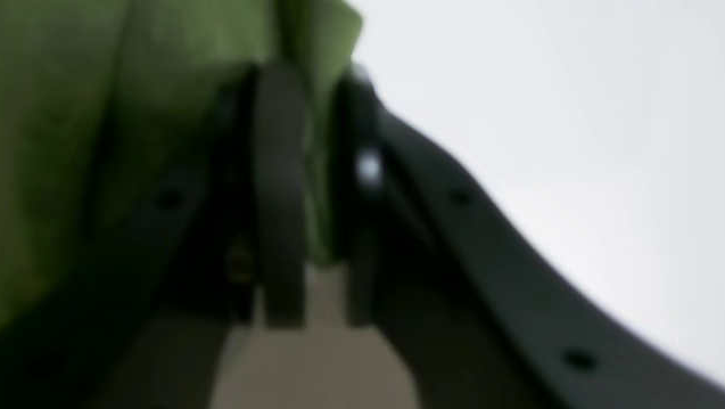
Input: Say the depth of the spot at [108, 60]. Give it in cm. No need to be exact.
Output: About 12 centimetres from the camera.
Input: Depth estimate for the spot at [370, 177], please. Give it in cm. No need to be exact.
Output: Roughly 9 centimetres from the viewpoint.
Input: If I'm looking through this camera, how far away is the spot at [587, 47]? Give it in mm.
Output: About 151 millimetres from the camera.
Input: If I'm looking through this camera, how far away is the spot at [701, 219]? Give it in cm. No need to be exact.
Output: The depth is 15 centimetres.
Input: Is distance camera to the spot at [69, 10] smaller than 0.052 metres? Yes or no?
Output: no
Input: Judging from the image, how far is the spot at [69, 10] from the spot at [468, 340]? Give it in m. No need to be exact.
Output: Close to 0.10 metres.
